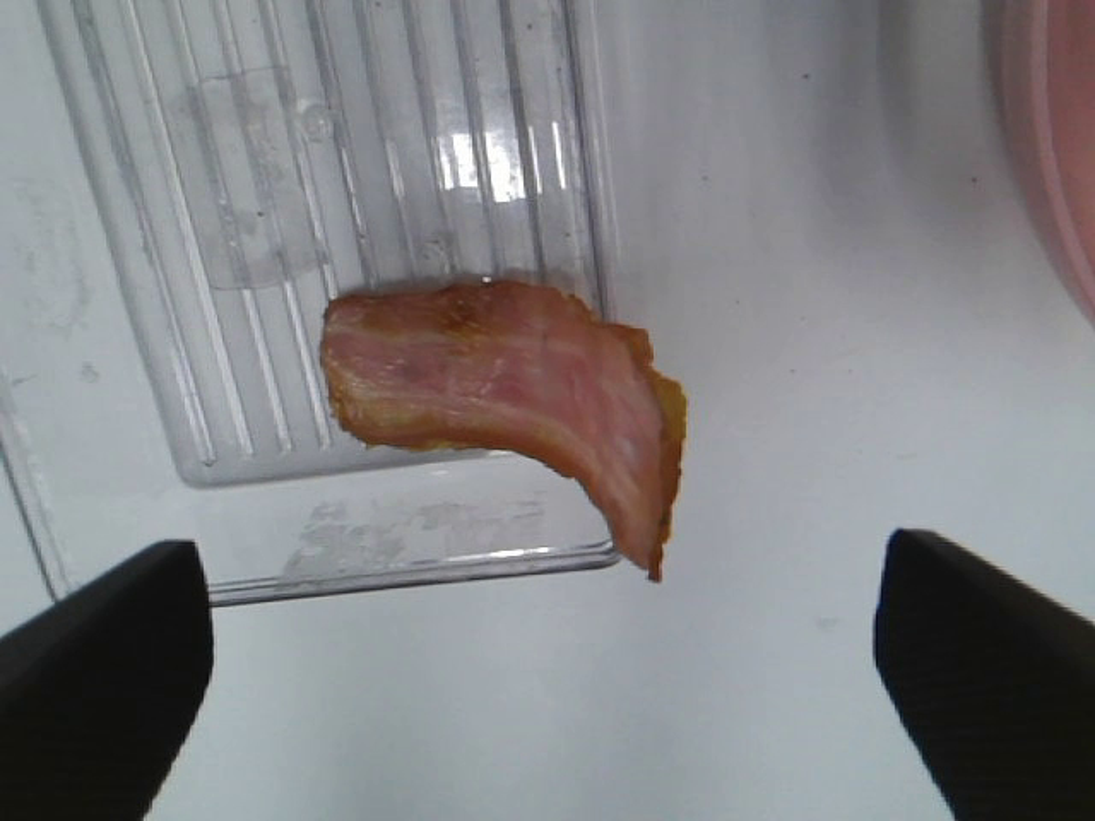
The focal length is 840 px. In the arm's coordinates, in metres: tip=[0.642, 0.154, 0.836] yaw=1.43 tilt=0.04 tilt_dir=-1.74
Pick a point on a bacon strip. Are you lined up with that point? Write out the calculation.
Bacon strip: at (514, 402)
Where the gripper would land: (552, 369)
Gap right in the image ~ -0.009 m
Gap up in the image ~ -0.012 m
Image right, in the arm's axes = (cos(yaw), sin(yaw)) = (cos(1.43), sin(1.43)) = (0.140, 0.990)
Image up, in the arm's axes = (-sin(yaw), cos(yaw)) = (-0.990, 0.140)
Move = gap right * image right + gap up * image up = -0.009 * (0.140, 0.990) + (-0.012) * (-0.990, 0.140) = (0.011, -0.011) m
Target = tip + move = (0.642, 0.154) + (0.011, -0.011) = (0.653, 0.143) m
Distance to move = sqrt(0.011**2 + (-0.011)**2) = 0.016 m
Lined up (within 0.02 m)? 0.016 < 0.02, so yes
